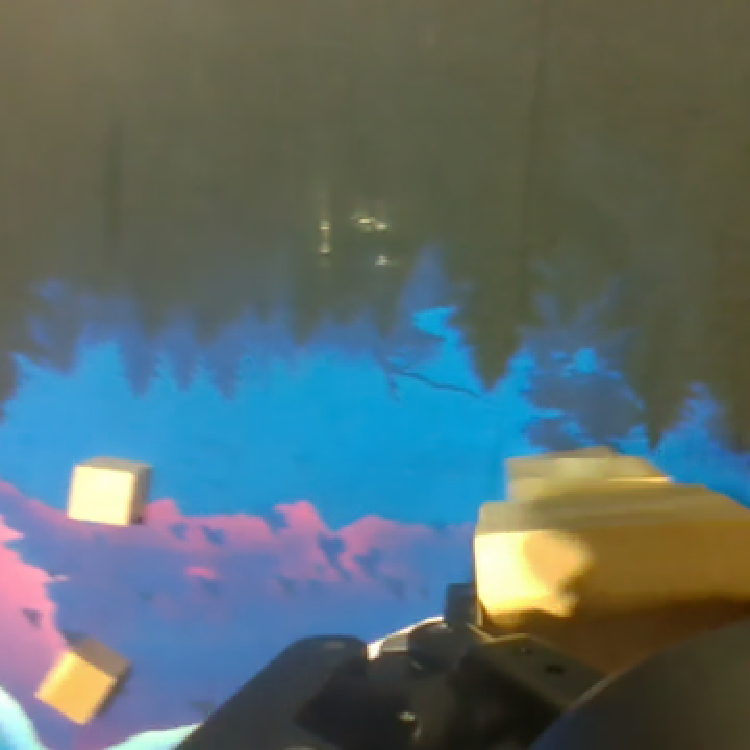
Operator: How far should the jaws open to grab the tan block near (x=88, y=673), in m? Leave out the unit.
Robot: 0.033
